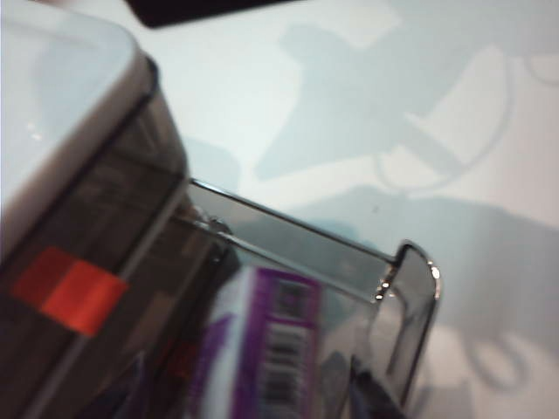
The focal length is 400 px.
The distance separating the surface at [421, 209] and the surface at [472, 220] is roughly 3.1 cm.
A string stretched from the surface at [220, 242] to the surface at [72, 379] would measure 8.6 cm.
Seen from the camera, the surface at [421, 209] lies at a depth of 25.2 cm.
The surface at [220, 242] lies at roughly 20.1 cm from the camera.
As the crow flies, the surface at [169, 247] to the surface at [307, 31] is 25.0 cm.
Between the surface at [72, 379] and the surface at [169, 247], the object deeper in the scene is the surface at [169, 247].
